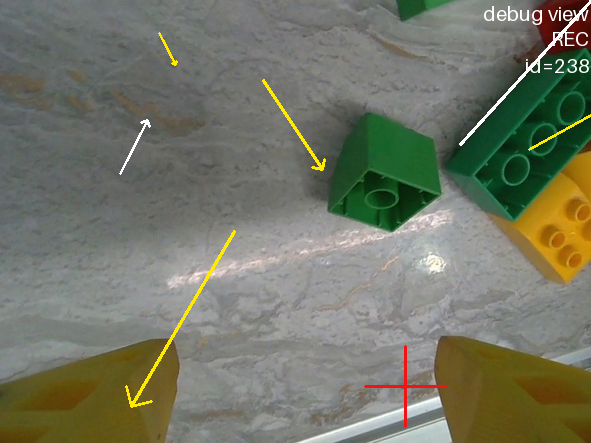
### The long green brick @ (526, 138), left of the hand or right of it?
Right.

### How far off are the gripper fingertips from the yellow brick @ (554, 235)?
5.3in.

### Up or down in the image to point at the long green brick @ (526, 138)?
Up.

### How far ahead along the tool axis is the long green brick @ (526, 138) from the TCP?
3.0in.

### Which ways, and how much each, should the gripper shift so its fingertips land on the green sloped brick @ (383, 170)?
1.1in right, 1.3in up and 2.0in forward.

